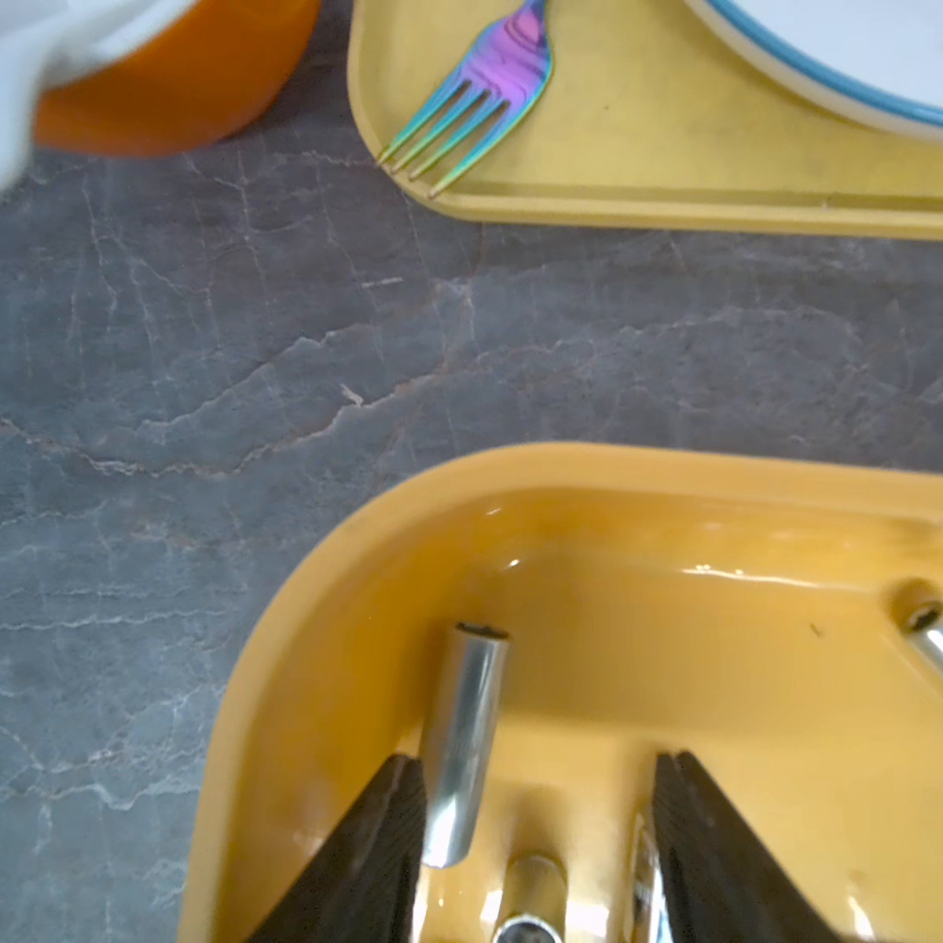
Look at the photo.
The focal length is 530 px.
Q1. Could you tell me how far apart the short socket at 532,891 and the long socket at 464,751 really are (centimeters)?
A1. Estimated: 3cm.

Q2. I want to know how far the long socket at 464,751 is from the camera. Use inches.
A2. I'd estimate 5in.

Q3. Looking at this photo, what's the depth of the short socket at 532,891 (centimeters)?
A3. Looks like 12cm.

